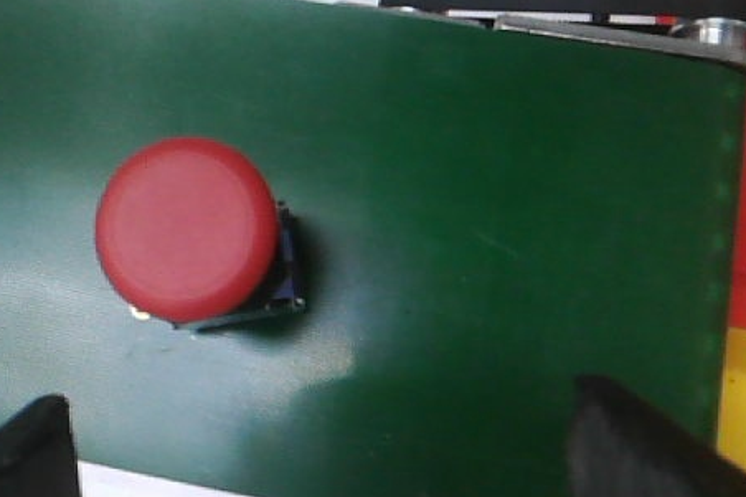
Q1. Estimate the straight-line distance from the gripper tips to the red button seen at <185, 215>.
A1. About 67 mm.

